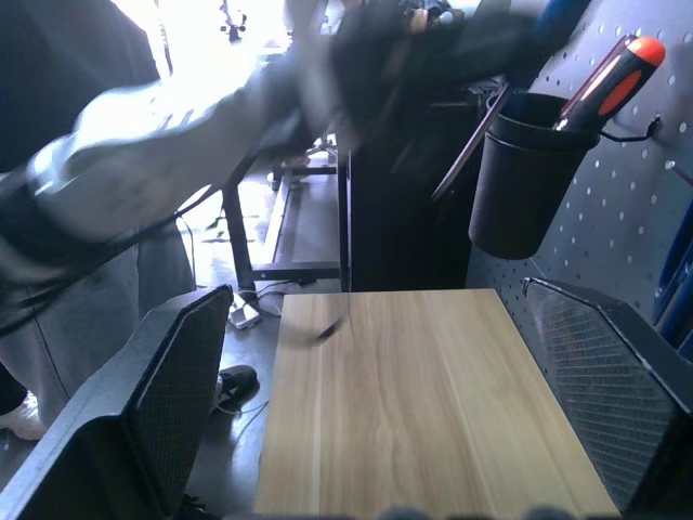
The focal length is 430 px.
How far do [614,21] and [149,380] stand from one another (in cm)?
41.0

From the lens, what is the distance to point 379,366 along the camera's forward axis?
0.47 meters

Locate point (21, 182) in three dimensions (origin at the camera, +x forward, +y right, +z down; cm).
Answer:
(23.4, -17.7, -4.3)

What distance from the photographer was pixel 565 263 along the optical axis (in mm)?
409

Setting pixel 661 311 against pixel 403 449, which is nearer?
pixel 661 311

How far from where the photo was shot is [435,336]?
0.51m

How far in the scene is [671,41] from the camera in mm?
273

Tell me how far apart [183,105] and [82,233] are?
9.9 cm

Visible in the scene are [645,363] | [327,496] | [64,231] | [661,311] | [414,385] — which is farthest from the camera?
[414,385]

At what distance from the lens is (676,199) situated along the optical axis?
272 mm

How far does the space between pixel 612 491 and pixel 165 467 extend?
0.07 meters

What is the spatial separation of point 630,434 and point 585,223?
1.180ft

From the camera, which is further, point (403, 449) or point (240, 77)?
point (403, 449)

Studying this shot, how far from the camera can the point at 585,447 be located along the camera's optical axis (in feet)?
0.27

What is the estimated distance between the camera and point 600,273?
0.36 metres

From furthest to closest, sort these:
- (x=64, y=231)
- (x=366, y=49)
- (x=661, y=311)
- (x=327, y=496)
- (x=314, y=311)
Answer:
(x=314, y=311) > (x=327, y=496) > (x=661, y=311) > (x=64, y=231) > (x=366, y=49)

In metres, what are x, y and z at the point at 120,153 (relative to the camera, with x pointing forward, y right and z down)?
(0.218, -0.113, -0.054)

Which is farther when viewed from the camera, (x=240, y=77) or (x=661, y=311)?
(x=661, y=311)

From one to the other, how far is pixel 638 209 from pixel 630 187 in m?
0.02

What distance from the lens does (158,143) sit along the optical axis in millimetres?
216

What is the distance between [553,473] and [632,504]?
34.5 cm

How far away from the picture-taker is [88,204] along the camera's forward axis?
0.23m

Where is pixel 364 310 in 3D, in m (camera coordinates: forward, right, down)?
(0.555, 0.031, 0.066)
